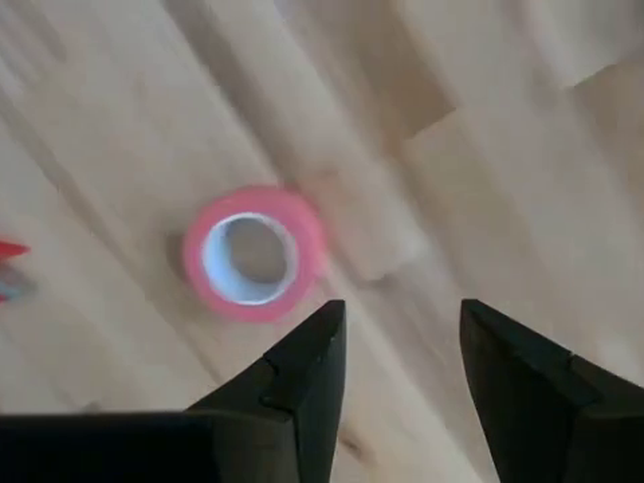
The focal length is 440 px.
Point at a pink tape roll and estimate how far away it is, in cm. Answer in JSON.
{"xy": [250, 301], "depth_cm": 20.3}
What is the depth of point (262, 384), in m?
0.065
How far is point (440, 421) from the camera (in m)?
0.240
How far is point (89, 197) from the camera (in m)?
0.220
